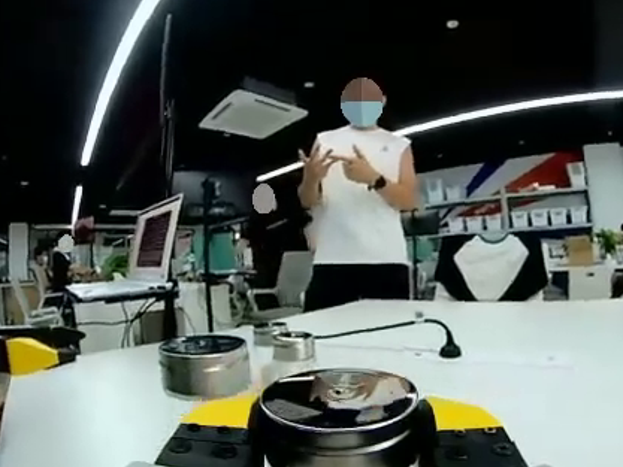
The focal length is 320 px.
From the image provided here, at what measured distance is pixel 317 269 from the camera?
1357 mm

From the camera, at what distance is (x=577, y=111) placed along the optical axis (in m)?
2.92

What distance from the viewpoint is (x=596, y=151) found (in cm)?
306.7

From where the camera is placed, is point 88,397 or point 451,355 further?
point 451,355

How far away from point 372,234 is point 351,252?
113mm

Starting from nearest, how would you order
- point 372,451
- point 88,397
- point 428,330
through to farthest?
point 372,451, point 88,397, point 428,330

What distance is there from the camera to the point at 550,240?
3588 mm

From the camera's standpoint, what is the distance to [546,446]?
0.16 meters

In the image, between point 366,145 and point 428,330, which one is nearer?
point 428,330

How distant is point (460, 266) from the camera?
119.0 centimetres

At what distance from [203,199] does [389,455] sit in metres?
2.14

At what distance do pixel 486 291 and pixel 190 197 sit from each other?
1885 millimetres

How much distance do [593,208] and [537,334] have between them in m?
4.42

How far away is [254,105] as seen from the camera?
117.11 inches

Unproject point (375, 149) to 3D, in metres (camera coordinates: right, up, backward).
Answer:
(0.281, 0.378, -1.358)

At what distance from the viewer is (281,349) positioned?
0.30 meters

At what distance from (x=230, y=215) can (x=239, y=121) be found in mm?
1586

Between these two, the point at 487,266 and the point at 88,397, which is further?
the point at 487,266

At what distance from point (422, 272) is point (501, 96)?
8.273ft

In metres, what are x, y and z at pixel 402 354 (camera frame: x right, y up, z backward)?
(0.154, -0.207, -0.496)

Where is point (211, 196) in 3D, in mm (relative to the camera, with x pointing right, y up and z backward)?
(-686, 261, -2076)

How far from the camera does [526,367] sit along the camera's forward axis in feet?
1.11

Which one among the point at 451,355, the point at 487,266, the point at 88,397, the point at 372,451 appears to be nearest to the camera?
the point at 372,451
